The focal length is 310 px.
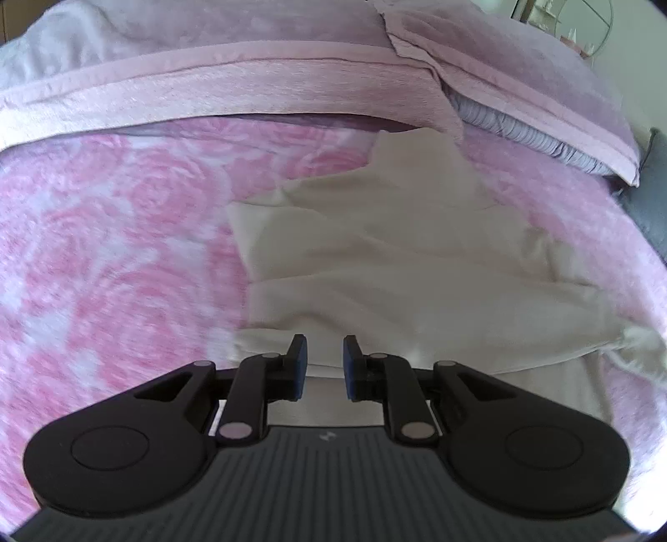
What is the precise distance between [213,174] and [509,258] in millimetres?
308

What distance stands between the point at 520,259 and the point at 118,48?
50.8 cm

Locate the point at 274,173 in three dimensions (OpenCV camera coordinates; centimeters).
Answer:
(-5.3, -9.1, 28.4)

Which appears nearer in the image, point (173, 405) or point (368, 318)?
point (173, 405)

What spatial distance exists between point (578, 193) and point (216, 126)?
622mm

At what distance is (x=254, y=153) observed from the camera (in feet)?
0.969

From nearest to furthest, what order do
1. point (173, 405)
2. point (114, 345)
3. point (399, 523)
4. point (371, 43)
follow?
point (399, 523), point (173, 405), point (114, 345), point (371, 43)

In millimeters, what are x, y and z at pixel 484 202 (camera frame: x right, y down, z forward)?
(181, -78, 327)

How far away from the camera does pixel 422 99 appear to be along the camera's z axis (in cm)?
32.8

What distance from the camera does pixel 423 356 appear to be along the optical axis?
181 mm

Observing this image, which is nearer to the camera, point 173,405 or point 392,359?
point 173,405

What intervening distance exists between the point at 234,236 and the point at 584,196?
2.031ft

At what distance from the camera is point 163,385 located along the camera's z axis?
7.5 centimetres

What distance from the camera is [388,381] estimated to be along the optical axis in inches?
3.28

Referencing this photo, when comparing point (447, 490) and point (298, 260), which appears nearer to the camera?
point (447, 490)

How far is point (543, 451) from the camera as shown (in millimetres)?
44

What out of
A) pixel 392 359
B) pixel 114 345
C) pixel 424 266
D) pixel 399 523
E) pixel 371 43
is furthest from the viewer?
pixel 371 43

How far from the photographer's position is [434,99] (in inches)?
12.96

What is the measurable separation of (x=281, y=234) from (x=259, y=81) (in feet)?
0.622

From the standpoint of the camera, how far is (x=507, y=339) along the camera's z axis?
19.6 cm

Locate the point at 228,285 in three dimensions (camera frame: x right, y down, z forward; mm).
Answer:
(-71, 12, 209)

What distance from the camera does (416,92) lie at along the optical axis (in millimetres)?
322

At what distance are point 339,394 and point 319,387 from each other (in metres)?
0.013
